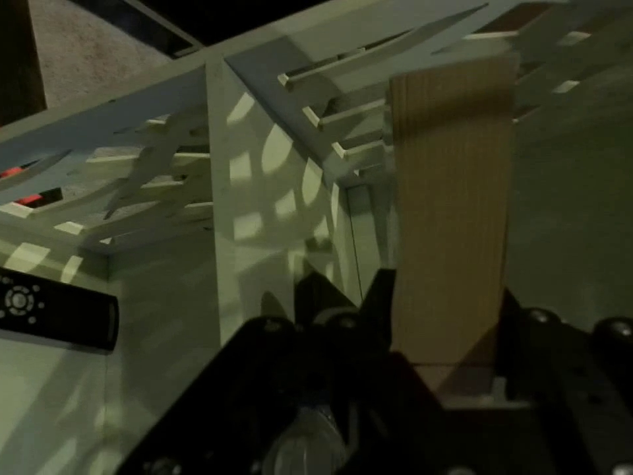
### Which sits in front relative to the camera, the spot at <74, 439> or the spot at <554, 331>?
That would be the spot at <554, 331>.

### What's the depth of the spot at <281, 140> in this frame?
It's 34.3 cm away.

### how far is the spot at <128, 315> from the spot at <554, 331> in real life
Straight line: 52.3 cm.

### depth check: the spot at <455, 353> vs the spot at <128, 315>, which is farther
The spot at <128, 315>, by depth.

